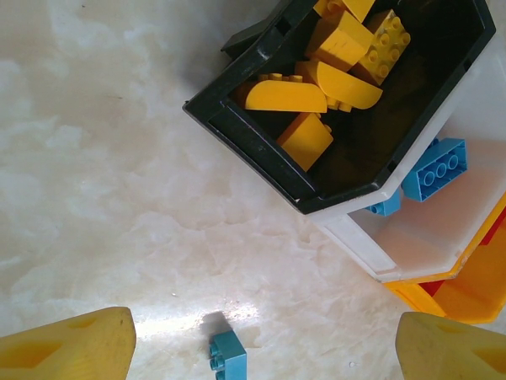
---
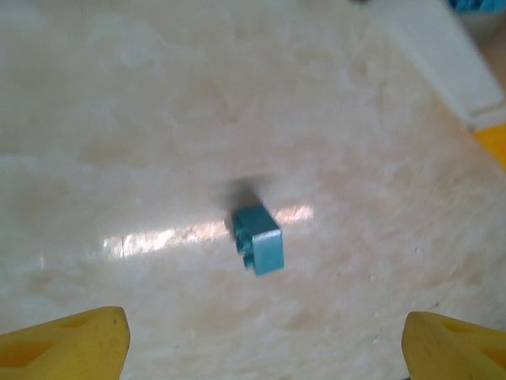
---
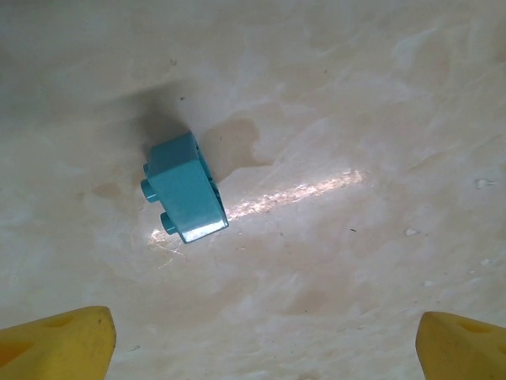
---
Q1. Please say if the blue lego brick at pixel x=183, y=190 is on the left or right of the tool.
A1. left

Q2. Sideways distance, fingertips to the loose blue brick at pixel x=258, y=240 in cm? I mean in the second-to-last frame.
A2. left: 0.4

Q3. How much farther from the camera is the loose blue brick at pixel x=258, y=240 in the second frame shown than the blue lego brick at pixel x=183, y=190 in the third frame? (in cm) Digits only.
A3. 7.5

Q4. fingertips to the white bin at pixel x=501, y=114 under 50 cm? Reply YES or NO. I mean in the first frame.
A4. YES.

